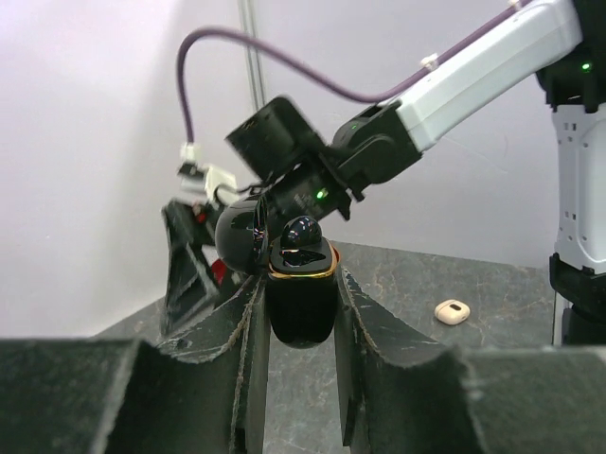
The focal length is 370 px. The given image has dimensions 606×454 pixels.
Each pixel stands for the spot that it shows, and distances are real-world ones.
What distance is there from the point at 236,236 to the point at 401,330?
5.5 cm

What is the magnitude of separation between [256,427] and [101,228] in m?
0.73

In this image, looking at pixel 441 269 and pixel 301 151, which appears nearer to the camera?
pixel 301 151

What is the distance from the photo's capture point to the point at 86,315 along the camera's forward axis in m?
0.70

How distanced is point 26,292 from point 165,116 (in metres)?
0.43

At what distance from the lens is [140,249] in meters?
0.79

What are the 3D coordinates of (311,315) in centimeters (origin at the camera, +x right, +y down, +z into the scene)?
(0.1, 2.8, 12.1)

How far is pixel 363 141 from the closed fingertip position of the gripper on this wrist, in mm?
214

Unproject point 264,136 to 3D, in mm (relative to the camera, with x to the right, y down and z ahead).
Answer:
(-37, -79, 316)

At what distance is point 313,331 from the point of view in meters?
0.12

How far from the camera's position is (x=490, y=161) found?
75.3cm

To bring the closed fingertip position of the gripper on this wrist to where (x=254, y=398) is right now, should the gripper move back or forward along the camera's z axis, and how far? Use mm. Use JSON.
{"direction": "back", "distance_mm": 63}

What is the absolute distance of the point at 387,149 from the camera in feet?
1.08

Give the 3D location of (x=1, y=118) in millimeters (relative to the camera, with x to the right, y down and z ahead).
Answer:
(-473, -170, 566)

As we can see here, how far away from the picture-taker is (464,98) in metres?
0.33

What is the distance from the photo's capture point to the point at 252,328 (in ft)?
0.29

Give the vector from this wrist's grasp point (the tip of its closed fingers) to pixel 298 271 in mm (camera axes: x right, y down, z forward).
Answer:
(-1, -5, -30)

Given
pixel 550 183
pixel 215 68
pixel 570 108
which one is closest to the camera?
pixel 570 108

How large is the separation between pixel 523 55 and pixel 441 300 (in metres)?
0.45

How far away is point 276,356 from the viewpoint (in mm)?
574

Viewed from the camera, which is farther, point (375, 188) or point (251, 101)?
point (251, 101)

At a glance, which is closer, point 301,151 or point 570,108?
point 301,151

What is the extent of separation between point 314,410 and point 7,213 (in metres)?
0.56

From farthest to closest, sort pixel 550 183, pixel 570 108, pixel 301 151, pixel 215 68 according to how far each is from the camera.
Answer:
pixel 215 68 > pixel 550 183 > pixel 570 108 > pixel 301 151

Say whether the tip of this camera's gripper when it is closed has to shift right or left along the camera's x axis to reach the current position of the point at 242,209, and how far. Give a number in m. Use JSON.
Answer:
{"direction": "left", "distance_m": 0.020}

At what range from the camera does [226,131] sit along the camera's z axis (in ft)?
3.11

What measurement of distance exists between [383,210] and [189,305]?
67.2 centimetres
